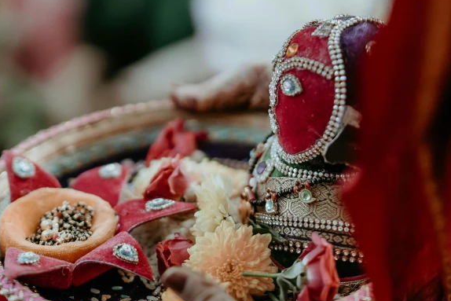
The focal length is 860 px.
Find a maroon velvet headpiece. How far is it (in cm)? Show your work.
Position in the image: (317, 84)
Endpoints: (287, 159), (346, 16)
Apparent span = sqrt((346 - 287)**2 + (159 - 16)**2) = 155 px
Physical span ~ 11.7 cm
Distance = focal length * physical span / apparent span = 860 * 11.7 / 155 = 64.9 cm
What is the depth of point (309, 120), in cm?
65.5
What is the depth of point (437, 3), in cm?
49.3
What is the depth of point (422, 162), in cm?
52.3
